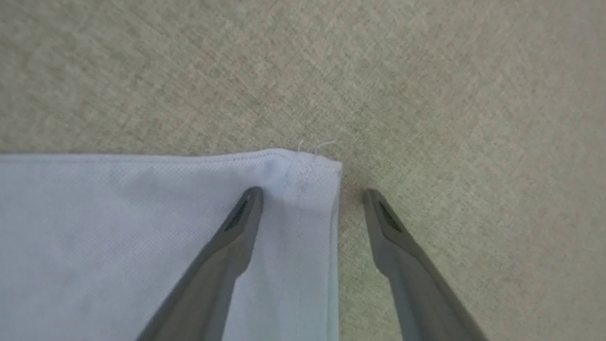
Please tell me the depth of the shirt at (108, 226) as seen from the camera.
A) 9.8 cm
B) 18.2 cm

A

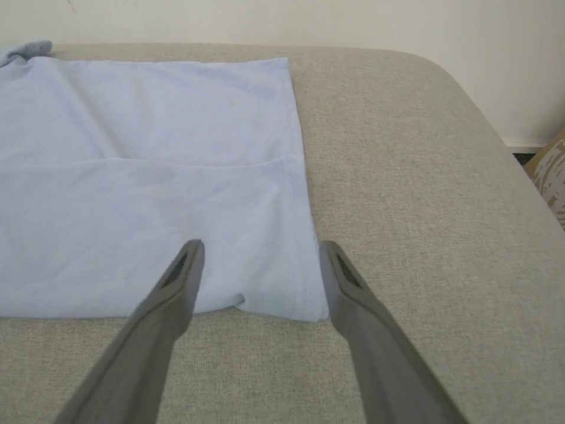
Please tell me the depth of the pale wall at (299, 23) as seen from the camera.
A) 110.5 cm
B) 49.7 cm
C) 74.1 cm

B

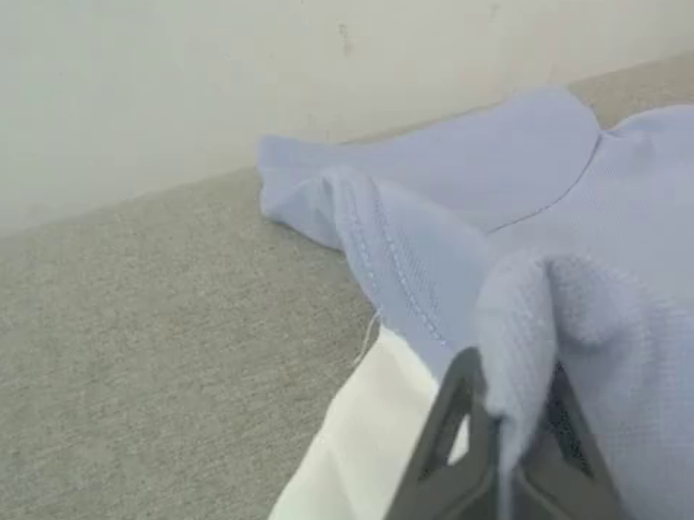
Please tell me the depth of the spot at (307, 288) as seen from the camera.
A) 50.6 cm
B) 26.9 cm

B

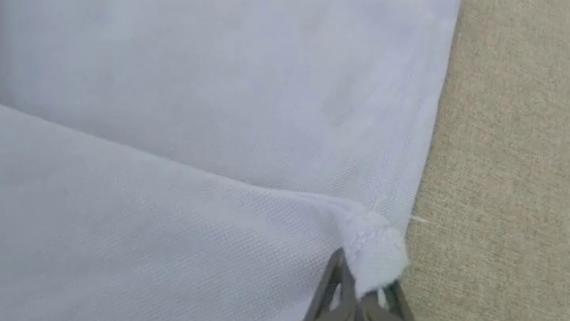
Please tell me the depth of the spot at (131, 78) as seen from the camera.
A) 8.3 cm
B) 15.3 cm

B

